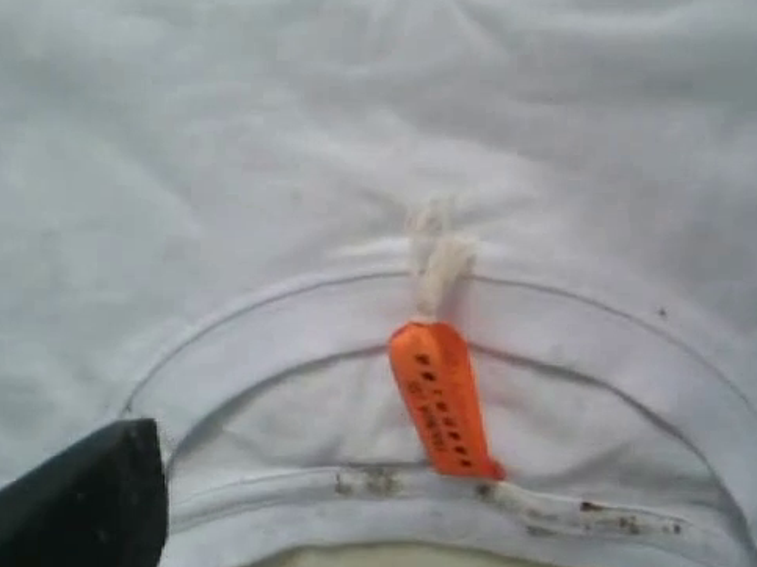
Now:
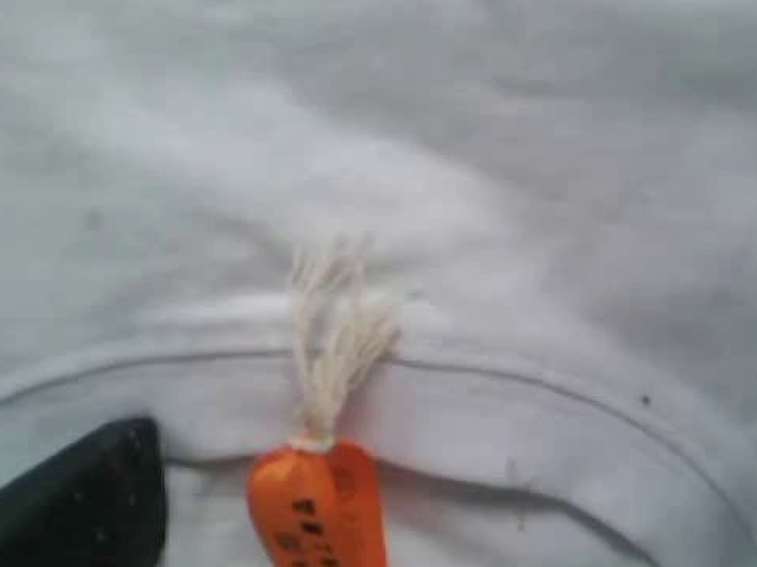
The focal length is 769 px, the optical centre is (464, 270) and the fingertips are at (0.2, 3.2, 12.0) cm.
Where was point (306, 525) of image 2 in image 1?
[425, 374]
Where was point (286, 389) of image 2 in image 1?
[409, 296]
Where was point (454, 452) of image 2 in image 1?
[521, 342]
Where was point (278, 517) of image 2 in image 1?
[407, 368]
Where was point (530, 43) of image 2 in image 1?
[542, 71]
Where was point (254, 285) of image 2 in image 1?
[385, 231]
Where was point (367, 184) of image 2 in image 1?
[449, 165]
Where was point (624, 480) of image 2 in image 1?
[651, 370]
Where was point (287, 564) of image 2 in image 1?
[416, 408]
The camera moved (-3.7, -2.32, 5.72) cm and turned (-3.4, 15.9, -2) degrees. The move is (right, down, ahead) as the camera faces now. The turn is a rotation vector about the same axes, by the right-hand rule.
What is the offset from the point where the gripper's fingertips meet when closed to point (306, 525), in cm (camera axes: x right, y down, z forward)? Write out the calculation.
Match in image 1: (425, 374)
Lens distortion: small
Corrected for the turn = (425, 374) rotated by (3.4, -15.9, 2) degrees = (200, 327)
Shift in y = 327 - 525 = -198 px
Pixels from centre = 327 - 270 = 57 px
Depth = (focal length * move down - pixels from centre * move ahead) / shift = (769 * (-2.32) - 57 * 5.72) / (-198) = (-1784.08 - 326.04) / (-198) = -2110.12 / (-198) = 10.7 cm
Right of the camera = (x - centre x) * depth / focal length = (306 - 464) * 10.7 / 769 = -2.2 cm
Down from the camera = (y - centre y) * depth / focal length = (525 - 270) * 10.7 / 769 = 3.5 cm
From the fingertips = (right, down, depth) - fingertips = (-2.2, 3.5, 10.7) - (0.2, 3.2, 12.0) = (-2.4, 0.3, -1.3) cm
Between the fingers? maybe
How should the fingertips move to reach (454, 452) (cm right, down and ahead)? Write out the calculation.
Match in image 1: (521, 342)
Lens distortion: small
Corrected for the turn = (521, 342) rotated by (3.4, -15.9, 2) degrees = (304, 295)
Shift in y = 295 - 452 = -157 px
Pixels from centre = 295 - 270 = 25 px
Depth = (focal length * move down - pixels from centre * move ahead) / shift = (769 * (-2.32) - 25 * 5.72) / (-157) = (-1784.08 - 143) / (-157) = -1927.08 / (-157) = 12.3 cm
Right of the camera = (x - centre x) * depth / focal length = (454 - 464) * 12.3 / 769 = -0.2 cm
Down from the camera = (y - centre y) * depth / focal length = (452 - 270) * 12.3 / 769 = 2.9 cm
From the fingertips = (right, down, depth) - fingertips = (-0.2, 2.9, 12.3) - (0.2, 3.2, 12.0) = (-0.4, -0.3, 0.3) cm
Between the fingers? yes
